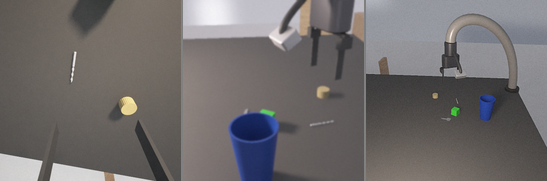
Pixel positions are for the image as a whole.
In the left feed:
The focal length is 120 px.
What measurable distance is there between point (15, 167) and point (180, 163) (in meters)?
2.56

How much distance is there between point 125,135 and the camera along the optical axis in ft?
1.03

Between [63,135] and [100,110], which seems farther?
[63,135]

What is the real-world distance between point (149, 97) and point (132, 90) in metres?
0.04

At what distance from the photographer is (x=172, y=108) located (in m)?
0.27

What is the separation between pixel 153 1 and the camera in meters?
0.16

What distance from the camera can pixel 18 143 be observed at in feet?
1.05

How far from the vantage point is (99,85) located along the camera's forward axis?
229mm

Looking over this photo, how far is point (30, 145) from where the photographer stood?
32.6 centimetres

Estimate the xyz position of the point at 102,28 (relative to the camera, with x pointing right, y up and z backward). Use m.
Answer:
(0.017, 0.092, -0.176)

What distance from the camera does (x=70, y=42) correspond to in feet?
0.61

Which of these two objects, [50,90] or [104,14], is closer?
[104,14]

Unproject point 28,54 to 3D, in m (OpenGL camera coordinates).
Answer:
(-0.101, 0.059, -0.191)

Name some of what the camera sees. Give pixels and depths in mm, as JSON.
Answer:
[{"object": "cap", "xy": [127, 106], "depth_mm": 233}]

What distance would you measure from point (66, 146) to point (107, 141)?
115 mm

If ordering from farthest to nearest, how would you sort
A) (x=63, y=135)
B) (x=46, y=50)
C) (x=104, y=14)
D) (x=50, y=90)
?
1. (x=63, y=135)
2. (x=50, y=90)
3. (x=46, y=50)
4. (x=104, y=14)

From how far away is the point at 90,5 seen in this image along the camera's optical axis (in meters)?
0.16

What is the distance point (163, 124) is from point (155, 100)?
8.6 centimetres
